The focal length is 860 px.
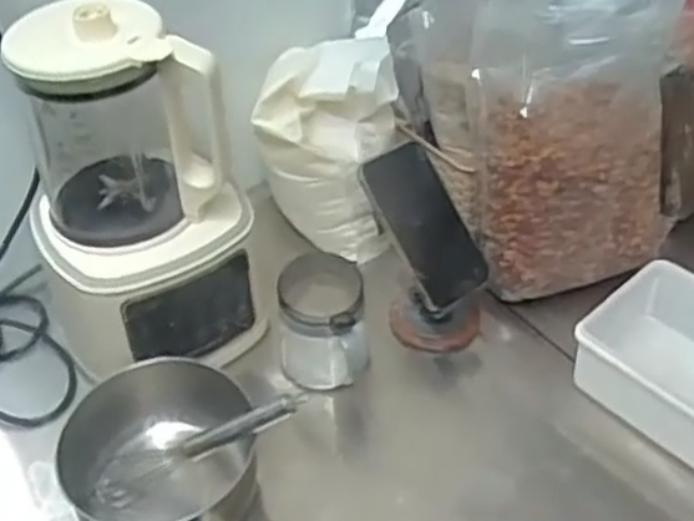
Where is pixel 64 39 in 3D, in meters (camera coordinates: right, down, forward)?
(-0.222, -0.174, 0.670)

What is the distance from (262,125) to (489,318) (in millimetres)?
314

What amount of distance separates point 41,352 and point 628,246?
0.606 metres

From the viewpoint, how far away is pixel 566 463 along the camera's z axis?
79.5cm

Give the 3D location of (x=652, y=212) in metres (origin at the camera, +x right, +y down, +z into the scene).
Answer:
(0.322, -0.051, 0.901)

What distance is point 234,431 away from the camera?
2.316 feet

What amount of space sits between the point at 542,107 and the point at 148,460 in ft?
1.689

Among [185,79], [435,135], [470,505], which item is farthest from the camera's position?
[435,135]

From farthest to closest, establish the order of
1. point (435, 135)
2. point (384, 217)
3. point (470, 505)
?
point (435, 135)
point (384, 217)
point (470, 505)

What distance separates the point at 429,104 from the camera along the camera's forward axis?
94.1cm

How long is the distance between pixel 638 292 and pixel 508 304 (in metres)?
0.132

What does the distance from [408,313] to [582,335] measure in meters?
0.189

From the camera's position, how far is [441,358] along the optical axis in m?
0.907

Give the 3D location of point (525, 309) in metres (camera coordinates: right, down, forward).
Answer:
(0.188, 0.051, 0.910)

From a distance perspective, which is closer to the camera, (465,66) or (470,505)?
(470,505)

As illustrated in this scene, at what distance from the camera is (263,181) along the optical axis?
3.429ft

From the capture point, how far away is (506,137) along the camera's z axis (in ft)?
2.742

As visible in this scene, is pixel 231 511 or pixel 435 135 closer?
pixel 231 511

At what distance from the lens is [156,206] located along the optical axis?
787mm

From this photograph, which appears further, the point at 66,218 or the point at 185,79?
the point at 66,218

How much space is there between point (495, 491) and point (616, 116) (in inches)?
15.82

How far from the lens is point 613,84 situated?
85.3 centimetres

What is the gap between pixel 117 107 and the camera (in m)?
0.698
